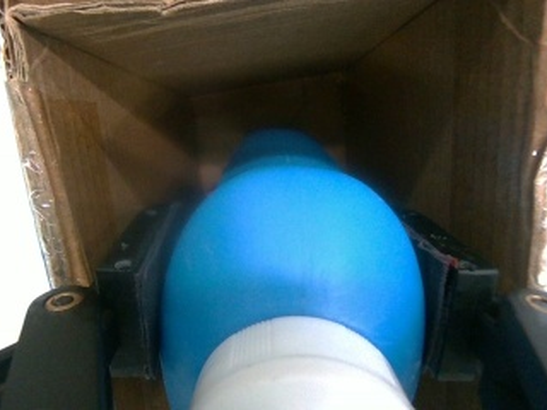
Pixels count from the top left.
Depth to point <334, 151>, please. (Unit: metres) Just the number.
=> 0.230
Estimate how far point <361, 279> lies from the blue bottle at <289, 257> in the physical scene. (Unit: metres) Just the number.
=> 0.014
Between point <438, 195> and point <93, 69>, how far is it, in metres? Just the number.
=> 0.087
